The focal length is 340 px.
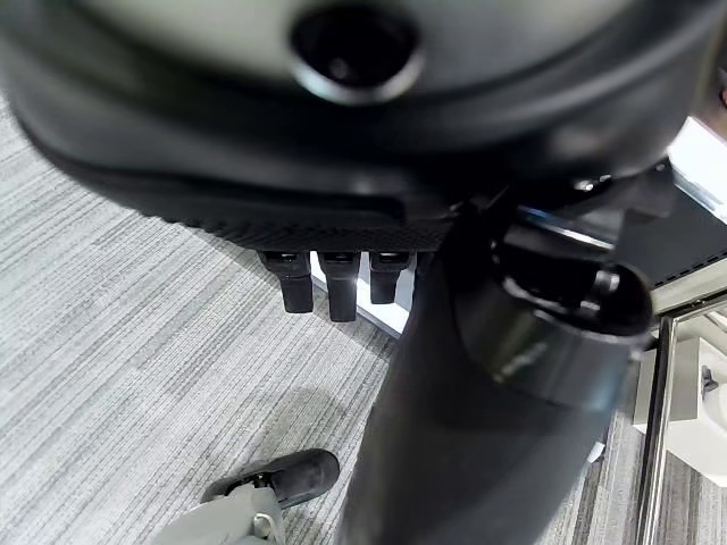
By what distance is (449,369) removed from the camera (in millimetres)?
67

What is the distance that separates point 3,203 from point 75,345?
29.8cm

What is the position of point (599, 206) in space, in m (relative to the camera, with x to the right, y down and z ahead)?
(0.040, -0.015, 0.063)

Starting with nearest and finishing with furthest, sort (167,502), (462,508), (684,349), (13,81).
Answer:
(13,81), (462,508), (167,502), (684,349)

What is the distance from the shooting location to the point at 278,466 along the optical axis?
521 mm

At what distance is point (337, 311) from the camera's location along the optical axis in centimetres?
17.7

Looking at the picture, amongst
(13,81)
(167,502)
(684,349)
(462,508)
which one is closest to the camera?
(13,81)

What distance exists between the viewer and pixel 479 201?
6.6cm

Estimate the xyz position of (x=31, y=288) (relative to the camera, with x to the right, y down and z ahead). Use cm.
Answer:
(-58.0, 0.5, 57.0)

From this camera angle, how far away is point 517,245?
0.064 meters

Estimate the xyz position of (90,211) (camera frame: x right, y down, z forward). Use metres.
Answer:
(-0.534, -0.137, 0.636)

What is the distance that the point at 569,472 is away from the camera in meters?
0.066

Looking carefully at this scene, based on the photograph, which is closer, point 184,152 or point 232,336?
point 184,152

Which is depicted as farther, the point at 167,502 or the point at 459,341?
the point at 167,502

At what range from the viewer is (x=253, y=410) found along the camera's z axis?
602mm

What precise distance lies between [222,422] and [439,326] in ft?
2.050

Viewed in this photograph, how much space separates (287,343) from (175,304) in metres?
0.211

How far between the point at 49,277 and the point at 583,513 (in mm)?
1066

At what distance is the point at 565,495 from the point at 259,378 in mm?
619

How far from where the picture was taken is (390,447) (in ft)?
0.277

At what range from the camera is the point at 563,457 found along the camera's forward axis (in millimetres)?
63

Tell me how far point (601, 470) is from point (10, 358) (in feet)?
3.555

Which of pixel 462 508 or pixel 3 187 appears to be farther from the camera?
pixel 3 187
